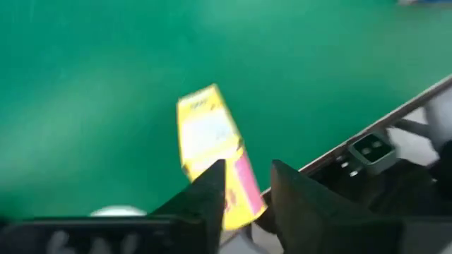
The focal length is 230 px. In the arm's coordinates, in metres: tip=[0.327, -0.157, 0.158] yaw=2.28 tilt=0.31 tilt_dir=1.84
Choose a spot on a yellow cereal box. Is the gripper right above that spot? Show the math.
Yellow cereal box: pixel (210, 141)
Where the gripper would land: (196, 80)
Error right in the picture ≈ -0.006 m (measured in the arm's xy plane; from this camera angle, the point appears right of the landing spot)
Error up in the picture ≈ -0.018 m
Picture right, in the arm's axes = (cos(yaw), sin(yaw)) = (cos(2.28), sin(2.28)) = (-0.651, 0.759)
Picture up, in the arm's axes = (-sin(yaw), cos(yaw)) = (-0.759, -0.651)
Move = error right × picture right + error up × picture up = -0.006 × (-0.651, 0.759) + (-0.018) × (-0.759, -0.651) = (0.018, 0.007) m
Target = tip + move = (0.327, -0.157) + (0.018, 0.007) = (0.345, -0.150) m
Length of the move = √(0.018² + 0.007²) = 0.019 m
Lined up (within 0.02 m)? 0.019 < 0.02, so yes
